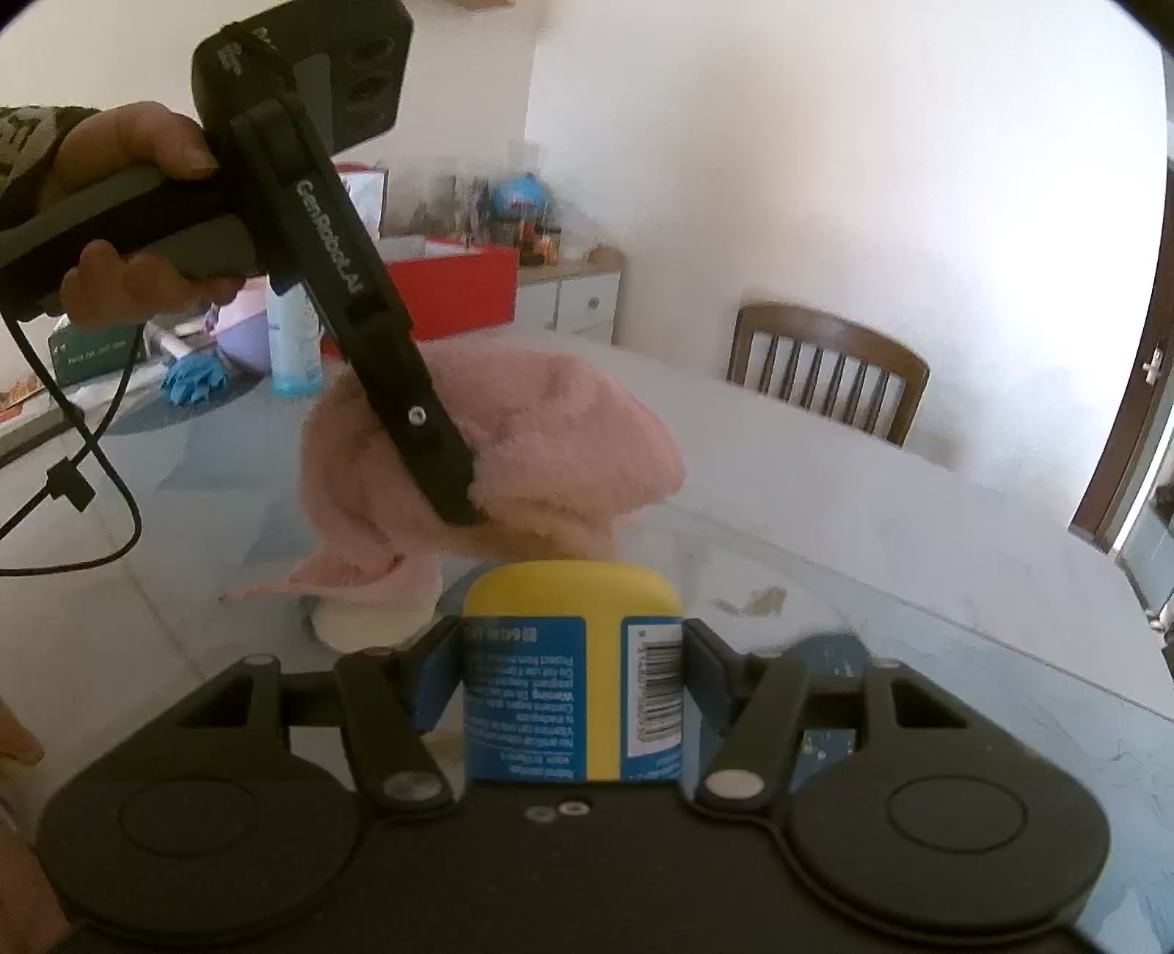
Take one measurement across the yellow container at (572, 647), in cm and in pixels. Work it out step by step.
True size ≈ 4.9 cm
Edge pixels: (465, 671), (681, 670)
Apparent size = sqrt((681 - 465)^2 + (671 - 670)^2) = 216 px
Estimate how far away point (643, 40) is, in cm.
96.0
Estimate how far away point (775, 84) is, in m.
0.888
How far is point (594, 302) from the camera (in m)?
1.183
